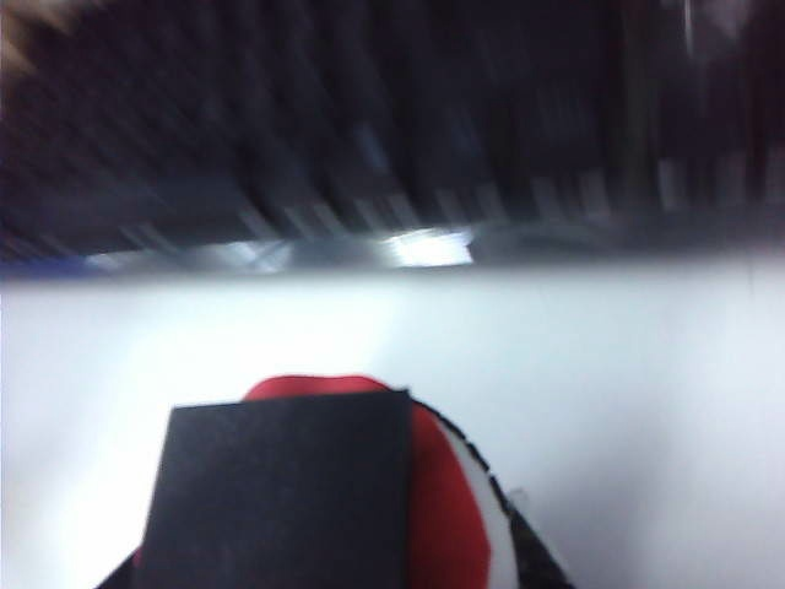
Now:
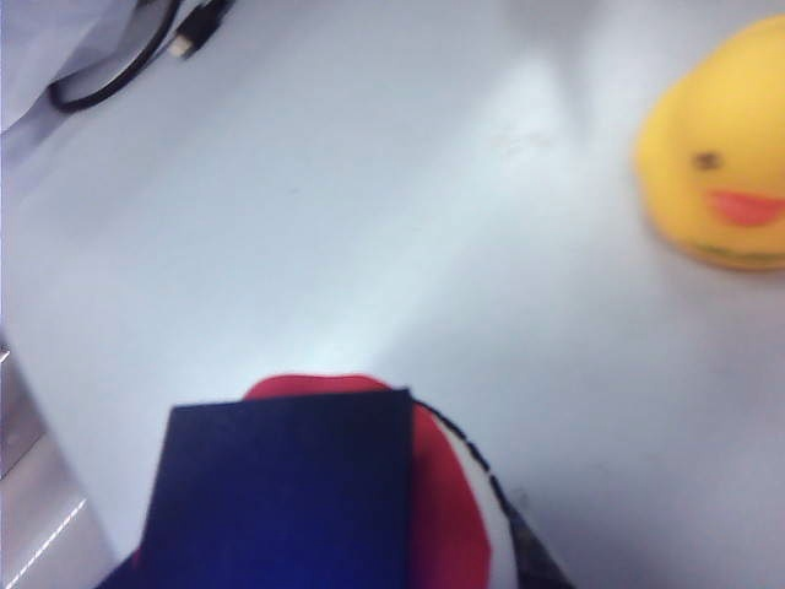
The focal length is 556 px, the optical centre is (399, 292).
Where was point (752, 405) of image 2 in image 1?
out of view
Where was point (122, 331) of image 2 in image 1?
out of view
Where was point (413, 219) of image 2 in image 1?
out of view
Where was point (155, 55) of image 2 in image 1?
out of view
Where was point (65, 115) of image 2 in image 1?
out of view
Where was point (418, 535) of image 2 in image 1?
on the gripper
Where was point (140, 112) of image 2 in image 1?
out of view
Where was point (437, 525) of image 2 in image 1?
on the gripper
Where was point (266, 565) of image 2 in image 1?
on the gripper
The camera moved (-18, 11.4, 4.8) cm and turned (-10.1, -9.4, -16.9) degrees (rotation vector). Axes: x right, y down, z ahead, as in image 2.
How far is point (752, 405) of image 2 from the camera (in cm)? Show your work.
Same point in image 1: out of view, so can't triangulate
Depth ≈ 10.3 cm
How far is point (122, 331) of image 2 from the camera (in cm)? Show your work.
Same point in image 1: out of view, so can't triangulate
Depth ≈ 18.0 cm
